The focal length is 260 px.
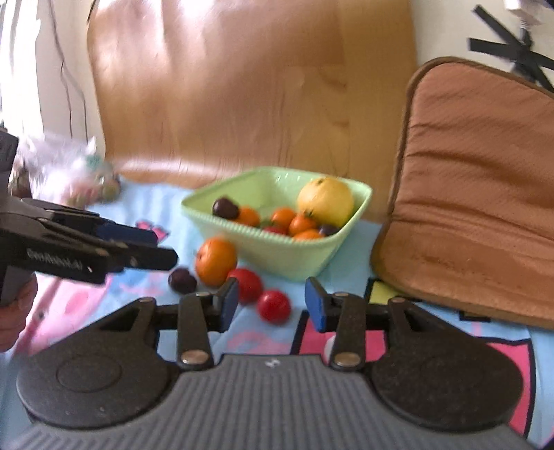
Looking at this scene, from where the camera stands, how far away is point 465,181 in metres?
0.249

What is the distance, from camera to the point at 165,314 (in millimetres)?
82

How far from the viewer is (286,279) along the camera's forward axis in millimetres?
221

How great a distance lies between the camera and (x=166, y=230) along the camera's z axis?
31.0 cm

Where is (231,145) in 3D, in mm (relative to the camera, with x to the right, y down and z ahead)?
(-68, -132, 421)

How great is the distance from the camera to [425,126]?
0.253 metres

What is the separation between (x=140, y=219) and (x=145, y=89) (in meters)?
0.306

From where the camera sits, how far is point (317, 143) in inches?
13.85

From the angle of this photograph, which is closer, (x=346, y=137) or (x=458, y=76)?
(x=458, y=76)

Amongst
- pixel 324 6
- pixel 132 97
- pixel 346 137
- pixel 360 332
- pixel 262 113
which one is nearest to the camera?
pixel 360 332

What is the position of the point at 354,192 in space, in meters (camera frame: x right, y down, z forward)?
(0.098, -0.037, 0.293)

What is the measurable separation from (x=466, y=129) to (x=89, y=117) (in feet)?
2.986

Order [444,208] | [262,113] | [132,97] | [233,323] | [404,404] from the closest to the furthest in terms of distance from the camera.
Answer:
[404,404] < [233,323] < [444,208] < [262,113] < [132,97]

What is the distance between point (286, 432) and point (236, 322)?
153mm

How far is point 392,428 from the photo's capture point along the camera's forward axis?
3.4 cm

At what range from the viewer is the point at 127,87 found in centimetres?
46.9

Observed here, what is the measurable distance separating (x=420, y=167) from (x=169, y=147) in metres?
0.464

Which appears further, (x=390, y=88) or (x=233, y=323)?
(x=390, y=88)

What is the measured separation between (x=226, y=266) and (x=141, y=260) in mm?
72

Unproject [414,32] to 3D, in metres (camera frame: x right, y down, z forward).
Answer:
(0.165, -0.221, 0.203)

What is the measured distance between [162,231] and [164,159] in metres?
0.274

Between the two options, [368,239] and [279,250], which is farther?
[368,239]

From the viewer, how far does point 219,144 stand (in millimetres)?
432
